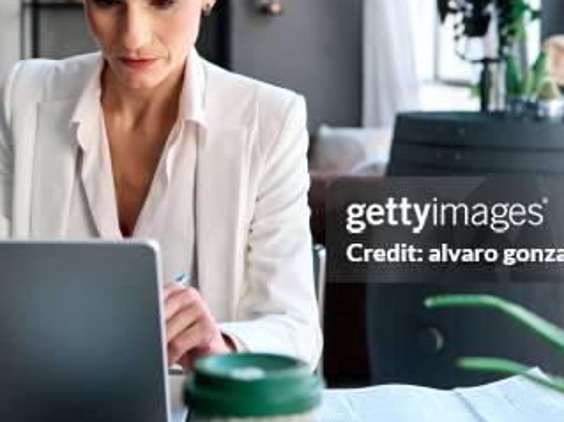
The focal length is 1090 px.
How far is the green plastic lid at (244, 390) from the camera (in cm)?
66.3
